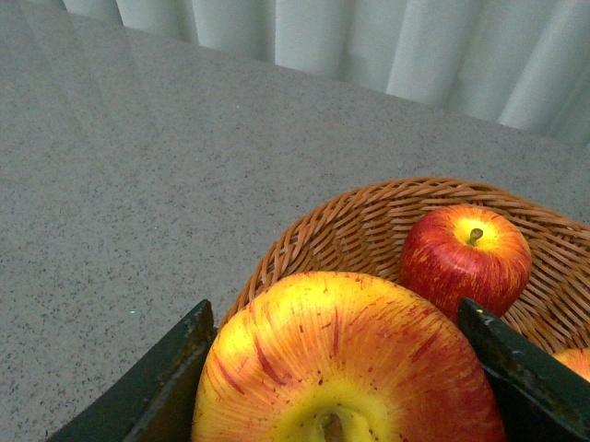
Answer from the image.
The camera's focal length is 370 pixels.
1. The apple seen at (333,356) within 0.08 metres of the fingers' ends? Reply YES or NO.
YES
